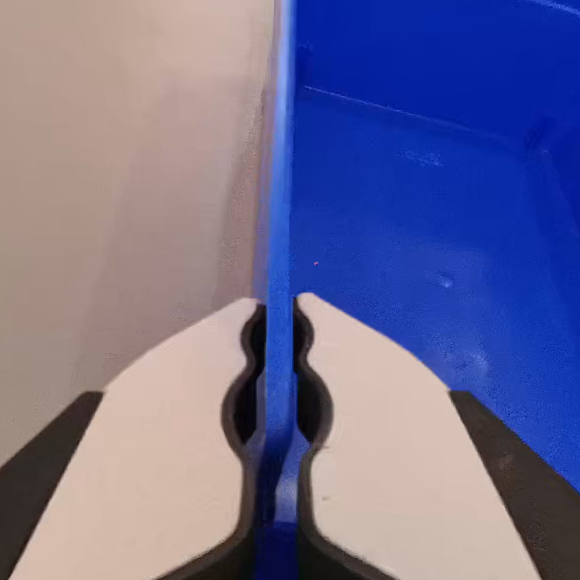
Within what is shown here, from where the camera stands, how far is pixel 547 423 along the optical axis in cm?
23.1

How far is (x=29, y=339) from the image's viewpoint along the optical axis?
0.197 metres

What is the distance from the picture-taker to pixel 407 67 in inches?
12.90

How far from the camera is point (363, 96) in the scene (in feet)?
1.117

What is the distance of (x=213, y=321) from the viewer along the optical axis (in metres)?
0.112

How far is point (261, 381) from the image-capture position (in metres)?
0.105

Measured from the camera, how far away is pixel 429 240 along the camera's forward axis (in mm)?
283

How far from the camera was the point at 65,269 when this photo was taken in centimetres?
22.0

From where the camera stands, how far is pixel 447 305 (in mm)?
259

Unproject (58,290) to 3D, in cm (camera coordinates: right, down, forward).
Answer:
(-8.9, 0.2, 21.3)
